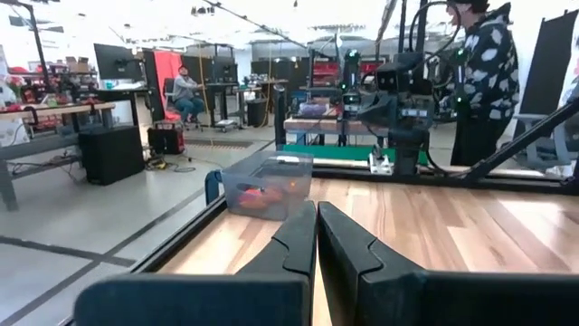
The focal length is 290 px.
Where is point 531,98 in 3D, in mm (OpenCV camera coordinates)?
(2846, -796, 3434)

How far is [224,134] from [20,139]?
287.5 cm

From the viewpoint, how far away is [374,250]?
0.068 m

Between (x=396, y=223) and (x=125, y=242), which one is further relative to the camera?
(x=125, y=242)

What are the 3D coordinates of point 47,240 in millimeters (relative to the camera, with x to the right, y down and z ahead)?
(-1799, 553, 2138)

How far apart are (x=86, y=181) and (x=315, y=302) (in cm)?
388.1

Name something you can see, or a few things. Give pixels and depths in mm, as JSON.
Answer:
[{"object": "smoky bin", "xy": [268, 185], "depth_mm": 518}]

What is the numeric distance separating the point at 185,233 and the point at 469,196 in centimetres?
57.3

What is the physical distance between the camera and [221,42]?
4.854 meters

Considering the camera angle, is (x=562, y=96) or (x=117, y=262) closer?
(x=117, y=262)

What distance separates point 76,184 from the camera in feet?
10.747

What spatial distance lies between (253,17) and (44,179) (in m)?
3.637

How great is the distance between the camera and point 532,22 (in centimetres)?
349.0

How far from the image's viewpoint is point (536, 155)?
2.272 metres

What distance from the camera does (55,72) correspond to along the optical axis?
3.466m

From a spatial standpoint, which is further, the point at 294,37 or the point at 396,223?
the point at 294,37

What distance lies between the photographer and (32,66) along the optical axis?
3620 millimetres

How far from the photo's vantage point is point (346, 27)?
15.207 ft
